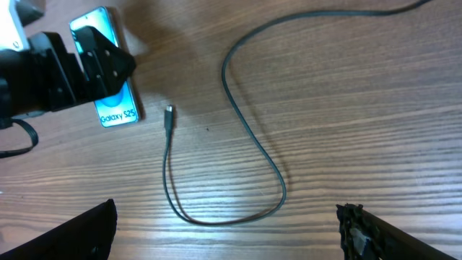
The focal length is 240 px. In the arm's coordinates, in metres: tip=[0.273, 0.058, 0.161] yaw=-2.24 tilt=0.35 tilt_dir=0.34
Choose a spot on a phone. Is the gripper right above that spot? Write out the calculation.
Phone: pixel (116, 107)
Spot straight below the gripper: (276, 124)
Offset right in the picture ≈ -0.208 m
Offset up in the picture ≈ 0.009 m
Picture right, in the arm's axes = (cos(yaw), sin(yaw)) = (cos(-2.24), sin(-2.24)) = (-0.620, -0.784)
Picture up, in the arm's axes = (-sin(yaw), cos(yaw)) = (0.784, -0.620)
Move = offset right * picture right + offset up * picture up = -0.208 * (-0.620, -0.784) + 0.009 * (0.784, -0.620) = (0.136, 0.157) m
New position = tip + move = (0.273, 0.058) + (0.136, 0.157) = (0.409, 0.215) m
Distance to move = sqrt(0.136^2 + 0.157^2) = 0.208 m
Lined up (within 0.02 m)? 0.208 >= 0.02, so no
